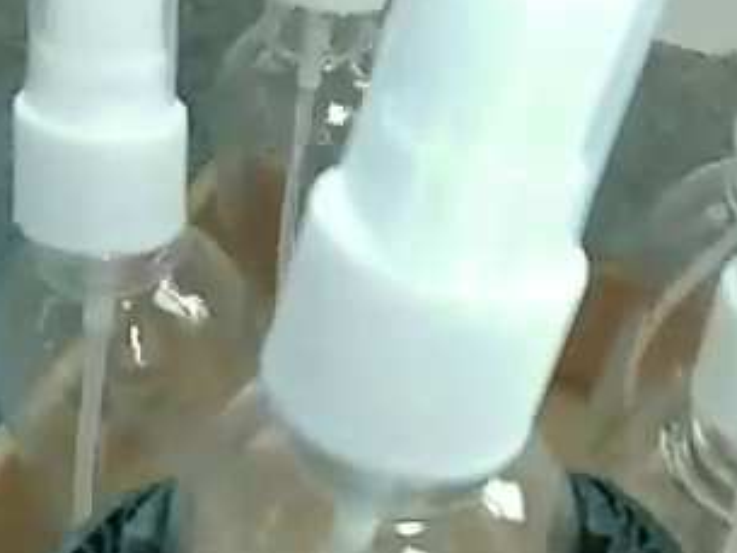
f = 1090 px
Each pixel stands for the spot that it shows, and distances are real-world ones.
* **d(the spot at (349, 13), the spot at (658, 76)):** 195 mm
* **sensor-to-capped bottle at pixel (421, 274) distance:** 86 mm
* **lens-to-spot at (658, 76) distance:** 350 mm
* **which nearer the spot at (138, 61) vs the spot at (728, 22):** the spot at (138, 61)
